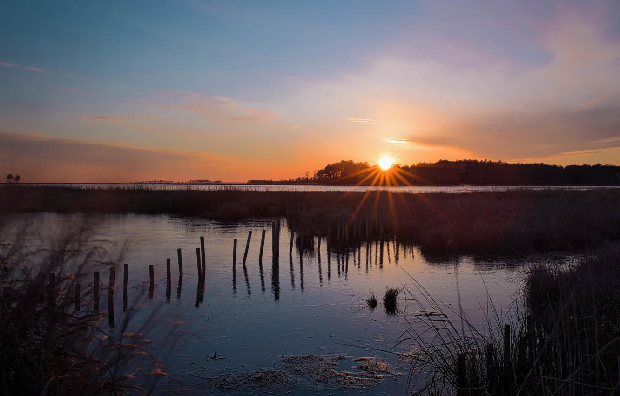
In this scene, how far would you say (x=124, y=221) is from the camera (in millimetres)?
30406

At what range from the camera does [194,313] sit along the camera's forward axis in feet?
31.6

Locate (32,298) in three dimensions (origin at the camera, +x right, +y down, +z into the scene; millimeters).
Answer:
(-2530, 918, 3734)

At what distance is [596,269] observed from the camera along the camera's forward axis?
30.2 feet

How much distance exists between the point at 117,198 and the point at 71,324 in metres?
2.06

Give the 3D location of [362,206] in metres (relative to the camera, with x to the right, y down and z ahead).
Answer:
(4.40, 0.69, 34.47)

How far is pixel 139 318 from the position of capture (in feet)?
29.9

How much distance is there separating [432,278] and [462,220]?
11.3 metres

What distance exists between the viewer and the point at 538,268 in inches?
478

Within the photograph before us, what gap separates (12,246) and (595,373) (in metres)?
6.00

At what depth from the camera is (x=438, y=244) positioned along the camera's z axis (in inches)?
789

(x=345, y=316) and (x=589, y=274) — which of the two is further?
(x=345, y=316)

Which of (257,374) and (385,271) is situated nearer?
(257,374)

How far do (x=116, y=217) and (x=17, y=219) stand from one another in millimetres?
18333

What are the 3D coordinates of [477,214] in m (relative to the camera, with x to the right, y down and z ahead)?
(10.69, 1.02, 26.11)

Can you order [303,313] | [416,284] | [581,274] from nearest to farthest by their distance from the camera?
[581,274], [303,313], [416,284]

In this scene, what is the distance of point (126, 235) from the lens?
22.0 m

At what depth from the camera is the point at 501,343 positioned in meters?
6.91

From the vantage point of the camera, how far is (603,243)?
46.8 feet

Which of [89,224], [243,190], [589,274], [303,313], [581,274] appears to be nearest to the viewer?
[89,224]

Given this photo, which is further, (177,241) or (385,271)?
(177,241)

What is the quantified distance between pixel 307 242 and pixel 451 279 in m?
9.34

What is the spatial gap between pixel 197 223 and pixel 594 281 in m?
27.4
